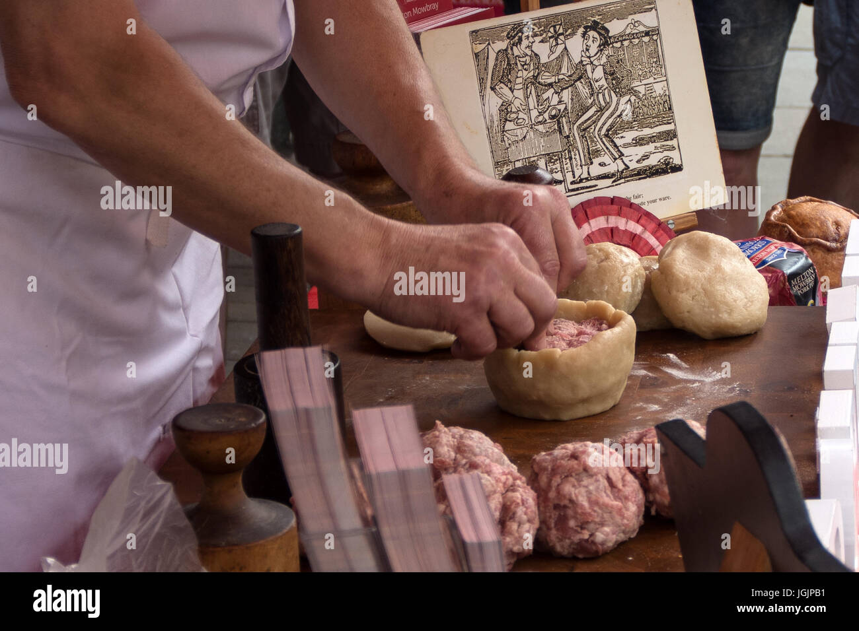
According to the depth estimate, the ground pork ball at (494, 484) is 37.8in from the camera.
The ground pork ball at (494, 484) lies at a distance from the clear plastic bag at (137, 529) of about 10.2in.
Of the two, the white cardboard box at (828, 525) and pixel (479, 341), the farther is pixel (479, 341).
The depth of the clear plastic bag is 33.8in.
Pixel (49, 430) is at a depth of 44.2in.
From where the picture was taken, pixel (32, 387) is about 43.6in away.
